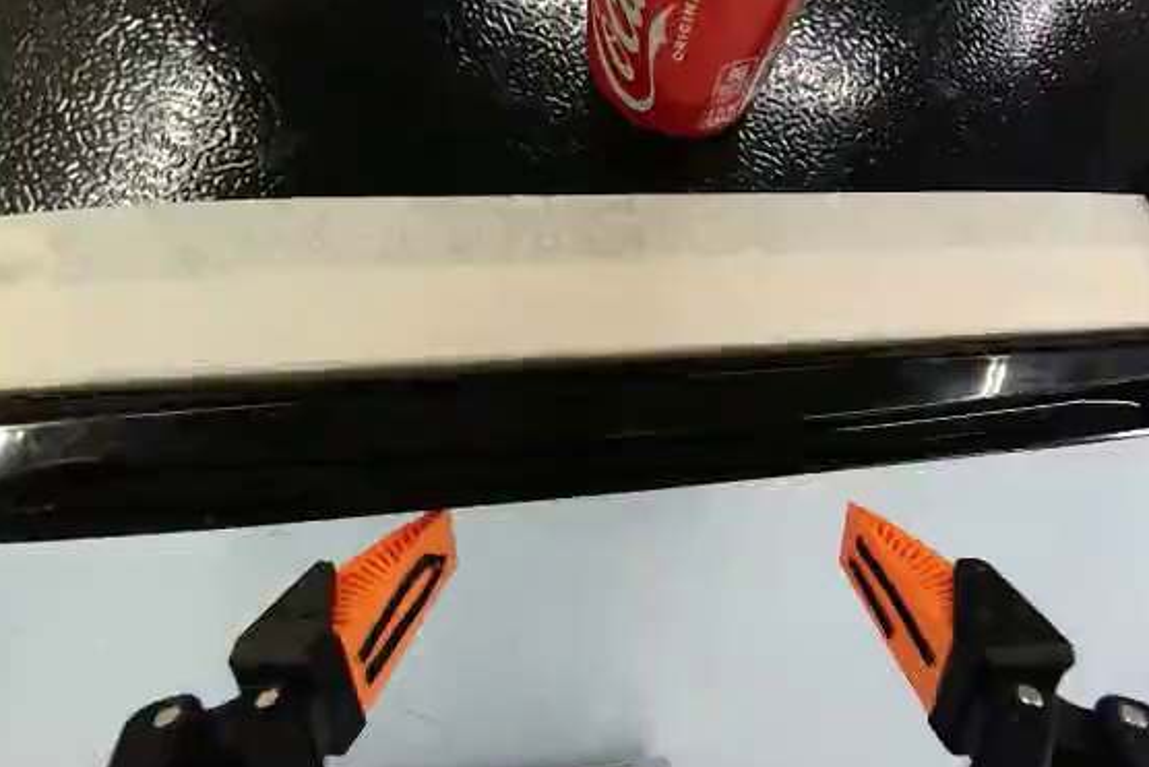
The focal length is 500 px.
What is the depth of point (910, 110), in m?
0.177
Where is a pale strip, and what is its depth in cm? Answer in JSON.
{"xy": [306, 286], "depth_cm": 14.1}
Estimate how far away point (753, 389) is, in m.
0.164
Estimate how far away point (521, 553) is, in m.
0.902
